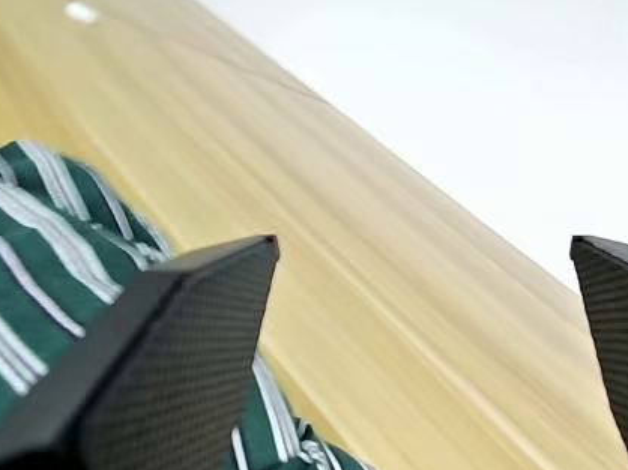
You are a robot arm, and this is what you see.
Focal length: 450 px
- Which has the larger depth value, the spot at [45, 356] or the spot at [541, 464]?
- Farther: the spot at [541, 464]
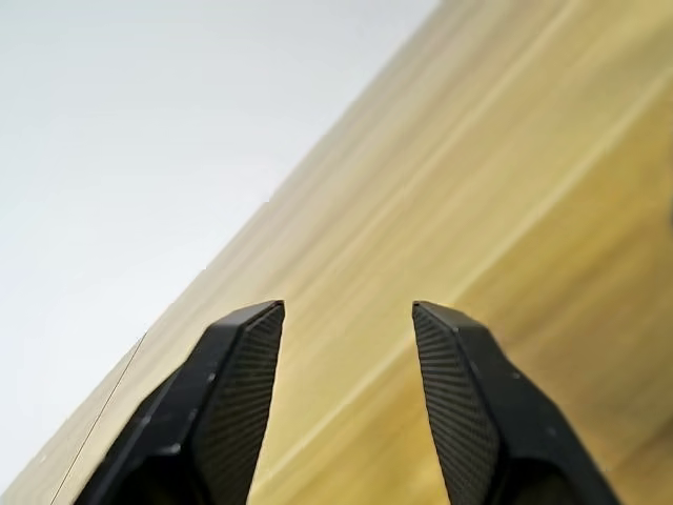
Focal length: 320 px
- Which has the larger depth value, the spot at [165, 150] or the spot at [72, 400]?
- Farther: the spot at [72, 400]
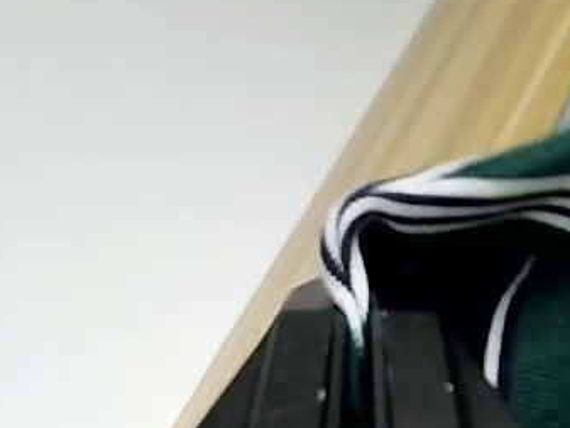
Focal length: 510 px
- Which has the larger depth value, the spot at [562, 345] or the spot at [134, 197]?
- Farther: the spot at [134, 197]
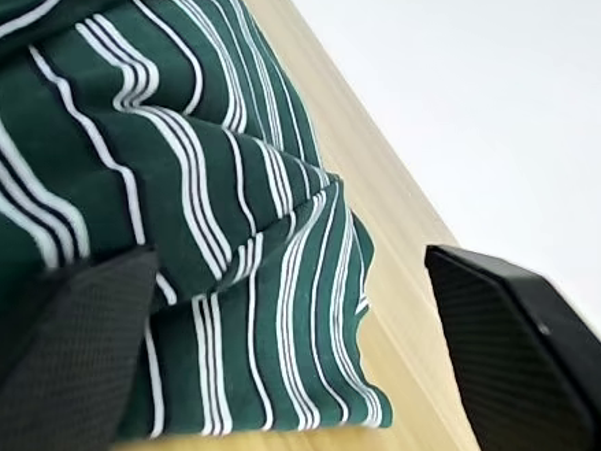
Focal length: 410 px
- Which has the larger depth value, the spot at [464, 324] or the spot at [597, 211]?
- Farther: the spot at [597, 211]
